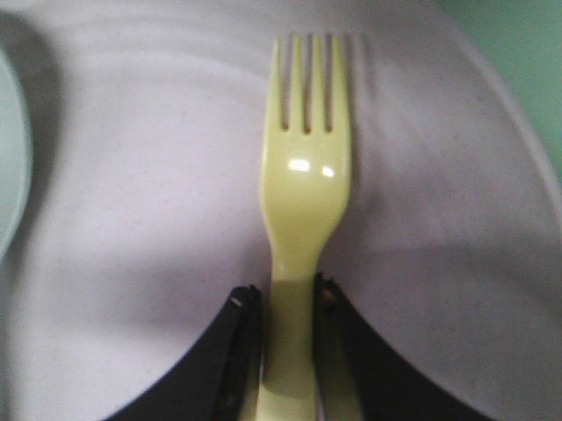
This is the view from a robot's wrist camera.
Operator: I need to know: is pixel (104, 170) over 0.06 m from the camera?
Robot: Yes.
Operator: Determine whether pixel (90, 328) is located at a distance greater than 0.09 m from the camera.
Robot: Yes.
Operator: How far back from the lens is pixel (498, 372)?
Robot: About 0.117 m.
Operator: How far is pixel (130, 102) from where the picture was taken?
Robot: About 0.125 m.
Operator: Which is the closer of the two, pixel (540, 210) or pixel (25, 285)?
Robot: It looks like pixel (540, 210) is nearer.
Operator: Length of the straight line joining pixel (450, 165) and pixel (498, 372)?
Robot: Just about 0.057 m.
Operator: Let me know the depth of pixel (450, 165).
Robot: Looks like 0.113 m.
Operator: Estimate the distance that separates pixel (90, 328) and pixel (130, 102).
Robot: I get 0.070 m.
